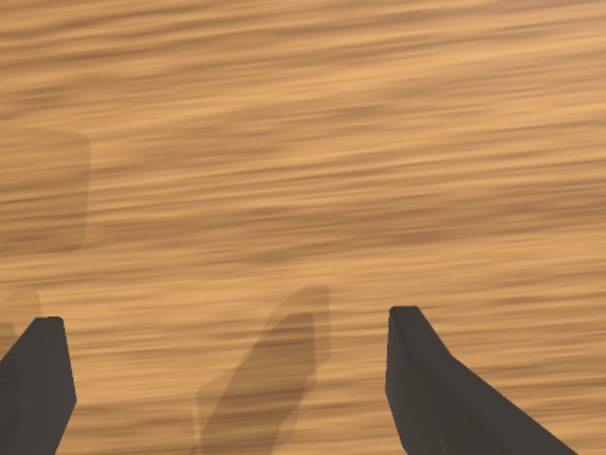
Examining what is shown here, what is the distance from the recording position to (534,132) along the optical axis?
0.145 m

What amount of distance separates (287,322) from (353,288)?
0.019 metres

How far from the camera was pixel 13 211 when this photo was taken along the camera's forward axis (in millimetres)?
148

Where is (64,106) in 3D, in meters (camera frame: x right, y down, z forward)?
(-0.054, -0.027, 0.140)

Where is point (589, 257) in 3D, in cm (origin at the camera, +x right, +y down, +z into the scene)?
(6.7, 0.7, 15.5)

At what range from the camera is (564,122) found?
14.4 centimetres

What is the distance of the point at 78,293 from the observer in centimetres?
15.5

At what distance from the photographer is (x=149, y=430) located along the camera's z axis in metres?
0.169

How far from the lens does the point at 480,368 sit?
16.4 cm

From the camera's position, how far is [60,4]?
13.3 cm

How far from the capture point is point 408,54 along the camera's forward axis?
0.454ft

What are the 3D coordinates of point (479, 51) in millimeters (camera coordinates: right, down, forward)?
(37, -37, 138)

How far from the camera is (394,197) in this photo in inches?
5.86
